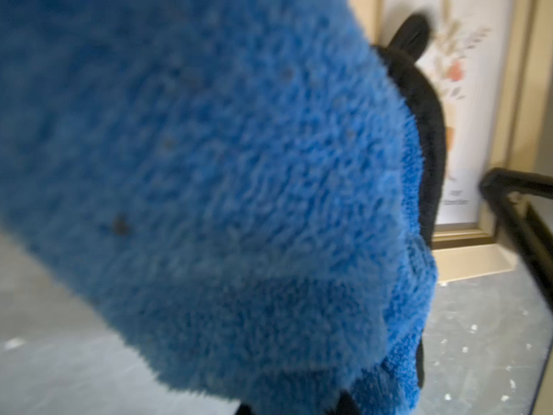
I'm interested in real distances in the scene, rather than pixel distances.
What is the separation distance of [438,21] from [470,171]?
8.3 centimetres

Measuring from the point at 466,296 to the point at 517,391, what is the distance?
14.3 centimetres

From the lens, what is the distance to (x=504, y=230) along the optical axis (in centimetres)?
13.1

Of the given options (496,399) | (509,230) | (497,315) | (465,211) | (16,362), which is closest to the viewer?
(16,362)

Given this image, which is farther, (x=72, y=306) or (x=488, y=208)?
(x=488, y=208)

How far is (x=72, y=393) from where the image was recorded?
0.11 meters

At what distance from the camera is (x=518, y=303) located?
7.55 inches

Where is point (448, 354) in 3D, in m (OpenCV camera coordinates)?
(0.135, 0.107, 0.175)

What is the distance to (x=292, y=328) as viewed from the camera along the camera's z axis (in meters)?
0.06

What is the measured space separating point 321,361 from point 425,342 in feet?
0.51

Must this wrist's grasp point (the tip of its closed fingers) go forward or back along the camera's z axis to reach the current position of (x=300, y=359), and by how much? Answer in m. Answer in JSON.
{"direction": "back", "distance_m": 0.036}

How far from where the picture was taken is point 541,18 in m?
0.13

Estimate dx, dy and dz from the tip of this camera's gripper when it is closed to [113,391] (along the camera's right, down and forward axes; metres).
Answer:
(-0.079, 0.029, 0.015)

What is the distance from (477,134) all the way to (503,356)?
19.5cm

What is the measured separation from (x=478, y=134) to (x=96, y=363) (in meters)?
0.23

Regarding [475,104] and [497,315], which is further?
[497,315]

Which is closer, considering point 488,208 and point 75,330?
point 75,330

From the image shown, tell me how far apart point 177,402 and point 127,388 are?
2.5cm

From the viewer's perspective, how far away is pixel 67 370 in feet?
0.34

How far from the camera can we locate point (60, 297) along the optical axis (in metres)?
0.10

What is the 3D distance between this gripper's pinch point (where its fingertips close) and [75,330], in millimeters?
90

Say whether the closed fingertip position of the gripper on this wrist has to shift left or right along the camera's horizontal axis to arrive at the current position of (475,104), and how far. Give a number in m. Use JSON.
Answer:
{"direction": "right", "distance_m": 0.115}

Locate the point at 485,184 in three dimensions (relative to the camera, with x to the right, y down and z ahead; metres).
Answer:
(0.127, -0.013, 0.132)

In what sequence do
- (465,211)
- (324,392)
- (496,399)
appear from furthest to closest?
(496,399) > (465,211) > (324,392)

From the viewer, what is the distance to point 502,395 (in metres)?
0.21

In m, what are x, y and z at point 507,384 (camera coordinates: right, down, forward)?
(0.218, 0.156, 0.207)

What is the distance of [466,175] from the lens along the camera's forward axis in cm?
13.9
